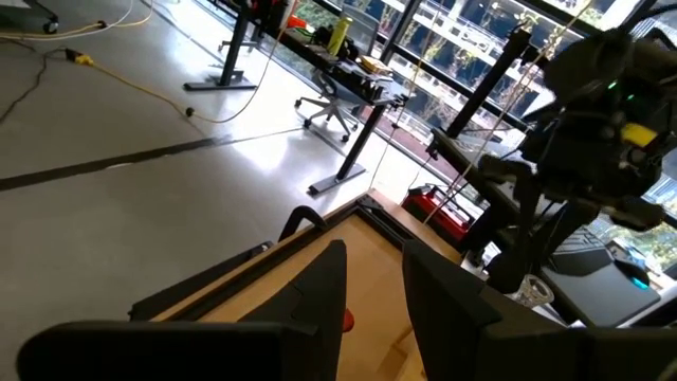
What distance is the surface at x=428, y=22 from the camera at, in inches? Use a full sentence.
From where the picture was taken, the surface at x=428, y=22 is about 125.5 in away.
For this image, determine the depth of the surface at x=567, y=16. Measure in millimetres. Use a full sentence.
From the viewpoint of this photo, the surface at x=567, y=16 is 2638 mm away.
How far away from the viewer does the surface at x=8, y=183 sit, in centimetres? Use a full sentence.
Relative to the camera, the surface at x=8, y=183 sits at a depth of 140.2 cm.
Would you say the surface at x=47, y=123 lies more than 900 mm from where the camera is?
Yes
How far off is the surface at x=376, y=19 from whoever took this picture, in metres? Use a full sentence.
The camera is separated from the surface at x=376, y=19 by 2.997 m.
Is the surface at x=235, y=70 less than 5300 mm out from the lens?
Yes
